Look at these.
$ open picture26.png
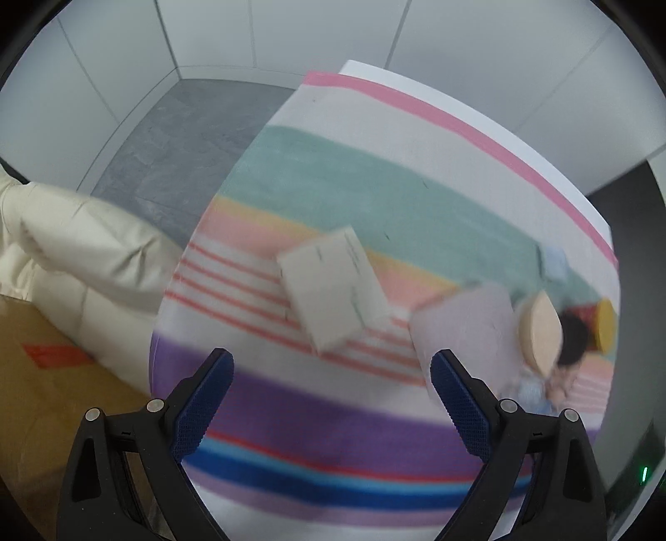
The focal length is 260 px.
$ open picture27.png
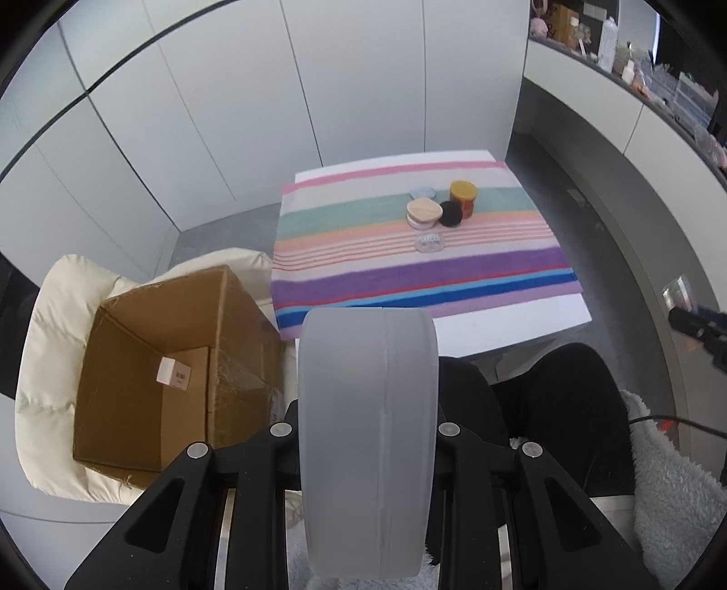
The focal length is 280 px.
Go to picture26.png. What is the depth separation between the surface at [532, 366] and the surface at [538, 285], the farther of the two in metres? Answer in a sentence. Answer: Relative to the surface at [532, 366], the surface at [538, 285] is further back by 0.026 m.
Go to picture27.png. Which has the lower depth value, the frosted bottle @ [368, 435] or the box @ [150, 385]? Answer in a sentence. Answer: Between the frosted bottle @ [368, 435] and the box @ [150, 385], the lens is nearest to the frosted bottle.
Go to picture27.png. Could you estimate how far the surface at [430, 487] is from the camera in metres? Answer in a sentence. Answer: From where the picture was taken, the surface at [430, 487] is about 0.064 m away.
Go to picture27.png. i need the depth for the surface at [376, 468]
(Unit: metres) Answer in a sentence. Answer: The surface at [376, 468] appears at a camera distance of 0.067 m.
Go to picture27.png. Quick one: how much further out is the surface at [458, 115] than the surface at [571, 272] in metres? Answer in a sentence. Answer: Seen from the camera, the surface at [458, 115] lies further off than the surface at [571, 272] by about 0.528 m.
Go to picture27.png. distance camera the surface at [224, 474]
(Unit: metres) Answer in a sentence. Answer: Measured from the camera, the surface at [224, 474] is 0.064 m away.
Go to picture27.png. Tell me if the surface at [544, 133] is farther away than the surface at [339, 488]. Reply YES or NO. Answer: YES
